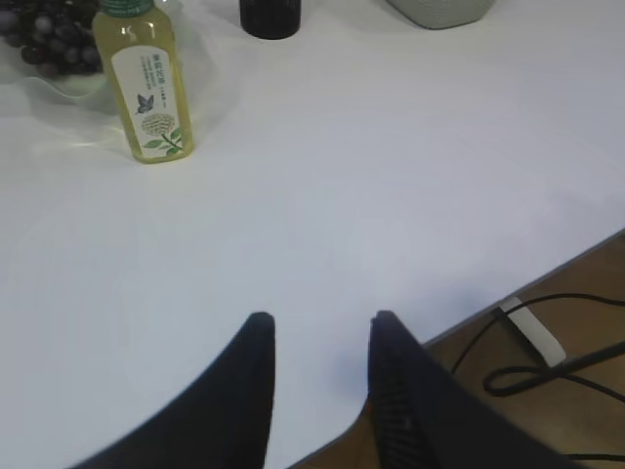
Q: Let me know the depth of the surface at <233, 175>. Give it in millimeters. Reply in plain English.
A: Approximately 473 mm.
Q: What's the as-the-crow-flies distance from the surface at <284, 138> to the surface at <305, 261>? Give it in millimeters. Reply in plain English.
A: They're about 158 mm apart.
Q: Check whether the distance from the camera to the surface at <440, 304> exceeds 800 mm. Return a boolean.
A: false
Q: Tell me how far into the scene the surface at <375, 119> sits, measured from the camera. Give it in millimeters. Reply in plain English.
A: I'd estimate 542 mm.
Q: I need the actual distance from the surface at <440, 304> to the surface at <233, 175>, not the on-screen one. Give it in millimeters. Reply in plain English.
A: Roughly 228 mm in a straight line.
Q: How much is the distance from the surface at <179, 171> to the surface at <218, 396>? Give it in millimeters. Reply in plain English.
A: Around 414 mm.
Q: Depth estimate for the surface at <305, 261>, please. Give it in millimeters. Reply in plain English.
A: Depth: 415 mm.
Q: The surface at <179, 171> vs the surface at <218, 396>, which is nearer the lens? Reply in plain English.
A: Going with the surface at <218, 396>.
